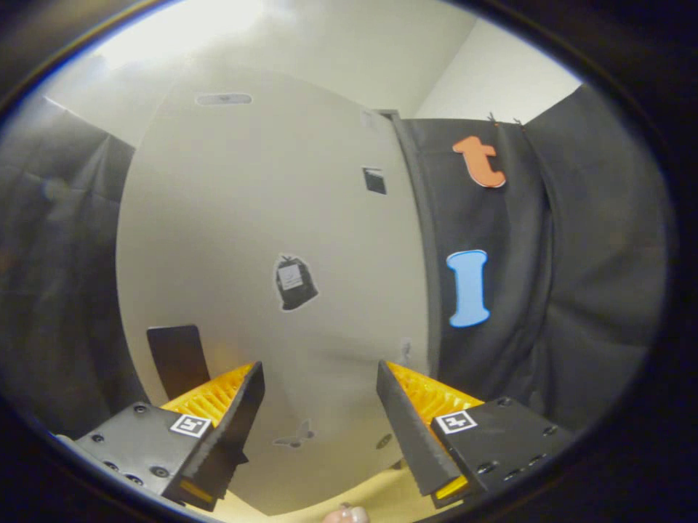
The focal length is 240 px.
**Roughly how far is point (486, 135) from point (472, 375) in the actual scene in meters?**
1.036 metres

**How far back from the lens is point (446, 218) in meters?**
0.733 metres

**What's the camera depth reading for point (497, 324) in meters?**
0.688 metres

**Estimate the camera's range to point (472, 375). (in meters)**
0.706 metres

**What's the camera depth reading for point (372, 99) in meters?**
1.462 metres

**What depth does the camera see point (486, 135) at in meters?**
0.676 metres

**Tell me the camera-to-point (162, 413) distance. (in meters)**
0.050 metres

